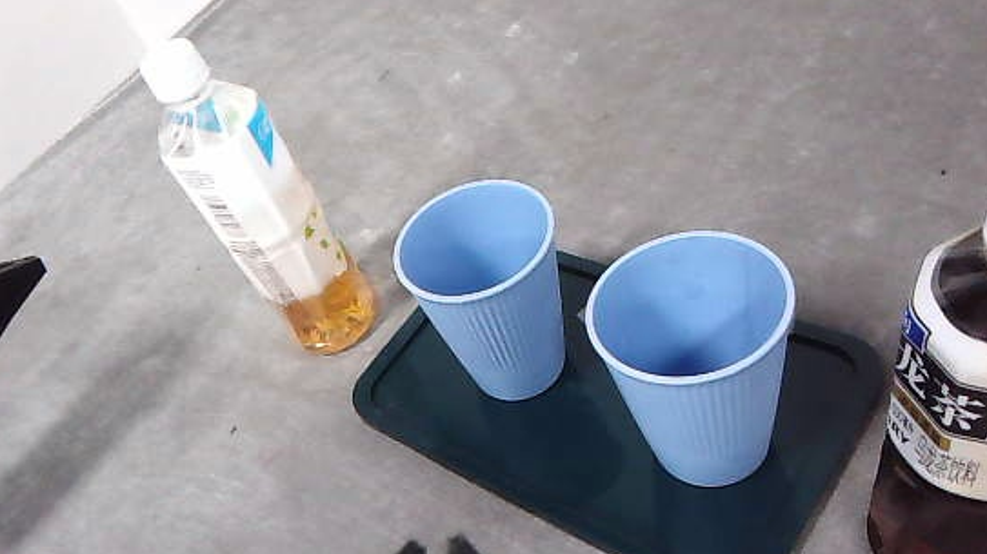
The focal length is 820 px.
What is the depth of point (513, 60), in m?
0.679
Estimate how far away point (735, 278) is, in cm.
36.7
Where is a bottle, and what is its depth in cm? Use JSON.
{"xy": [222, 146], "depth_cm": 42.8}
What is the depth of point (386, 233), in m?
0.605
